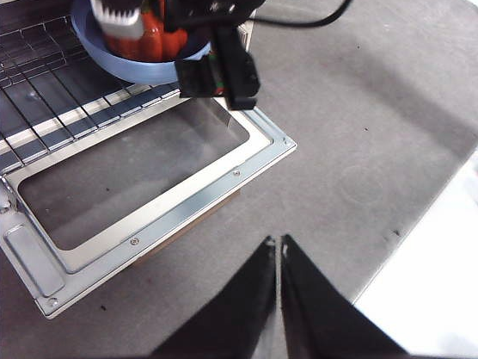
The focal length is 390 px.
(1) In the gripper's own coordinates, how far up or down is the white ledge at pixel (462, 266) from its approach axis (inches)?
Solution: Jog 8.4 in down.
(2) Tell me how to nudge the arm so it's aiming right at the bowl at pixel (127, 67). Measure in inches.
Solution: The offset is 5.8 in left and 0.7 in up.
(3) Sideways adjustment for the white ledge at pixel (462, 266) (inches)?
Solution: My estimate is 8.4 in right.
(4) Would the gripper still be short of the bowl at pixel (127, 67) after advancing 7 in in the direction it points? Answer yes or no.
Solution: Yes.
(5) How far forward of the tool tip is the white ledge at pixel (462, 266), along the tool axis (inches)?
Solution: Around 10.6 in forward.
